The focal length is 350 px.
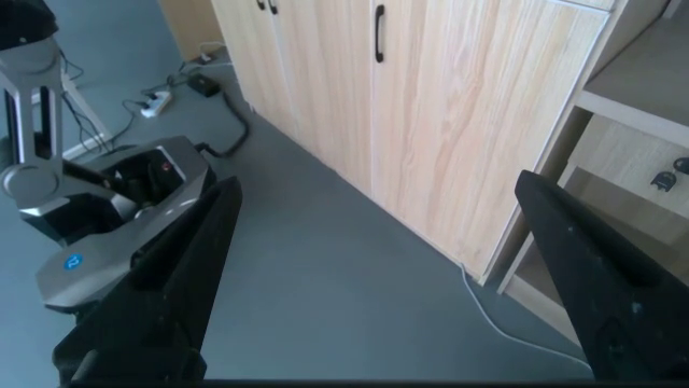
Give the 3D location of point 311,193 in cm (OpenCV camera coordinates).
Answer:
(-13.3, -3.4, 131.0)

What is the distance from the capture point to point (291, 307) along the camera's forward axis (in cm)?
107.0

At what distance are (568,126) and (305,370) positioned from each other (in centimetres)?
85.4

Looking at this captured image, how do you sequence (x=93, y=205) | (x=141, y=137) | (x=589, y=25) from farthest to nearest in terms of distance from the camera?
(x=141, y=137)
(x=93, y=205)
(x=589, y=25)

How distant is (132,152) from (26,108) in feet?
1.19

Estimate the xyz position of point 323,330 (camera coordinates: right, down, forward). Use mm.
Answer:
(-70, 369, 1028)

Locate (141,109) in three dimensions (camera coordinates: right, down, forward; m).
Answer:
(-0.943, -0.427, 1.601)

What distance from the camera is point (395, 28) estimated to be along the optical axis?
74.3 cm

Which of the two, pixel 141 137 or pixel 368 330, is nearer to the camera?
pixel 368 330

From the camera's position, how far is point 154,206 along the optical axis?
1104mm

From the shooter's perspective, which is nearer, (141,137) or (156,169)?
(156,169)

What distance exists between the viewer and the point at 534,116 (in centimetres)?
64.0

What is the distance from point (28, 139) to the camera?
0.86 meters

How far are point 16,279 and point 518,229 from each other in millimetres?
1602

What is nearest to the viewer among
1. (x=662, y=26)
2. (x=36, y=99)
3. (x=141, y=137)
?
(x=662, y=26)

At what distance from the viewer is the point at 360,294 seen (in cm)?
108.1

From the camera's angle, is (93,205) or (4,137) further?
(93,205)

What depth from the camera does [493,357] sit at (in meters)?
0.98

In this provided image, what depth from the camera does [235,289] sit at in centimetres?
111.2

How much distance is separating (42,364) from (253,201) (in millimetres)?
774

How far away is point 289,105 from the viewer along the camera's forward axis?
49.85 inches

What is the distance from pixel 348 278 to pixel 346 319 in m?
0.13

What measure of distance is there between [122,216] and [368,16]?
91.4 cm
